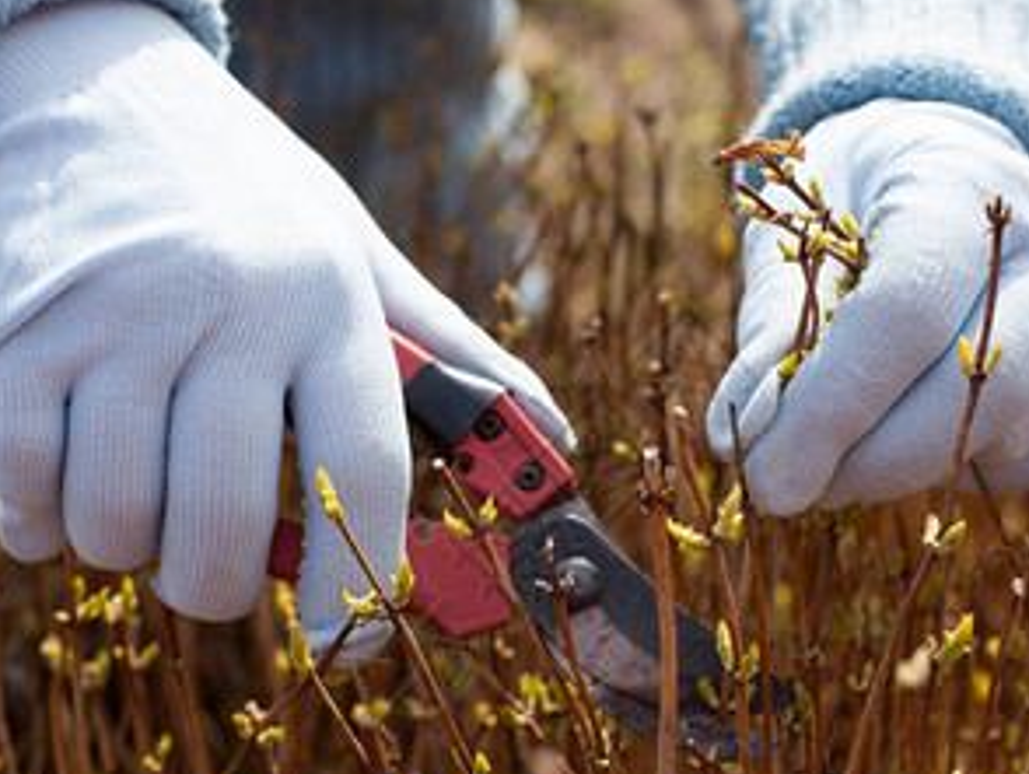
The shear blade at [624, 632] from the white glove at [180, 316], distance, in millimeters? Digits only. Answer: 111
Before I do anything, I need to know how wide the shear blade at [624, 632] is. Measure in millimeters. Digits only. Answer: 21
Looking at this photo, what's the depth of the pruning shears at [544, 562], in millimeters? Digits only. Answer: 511
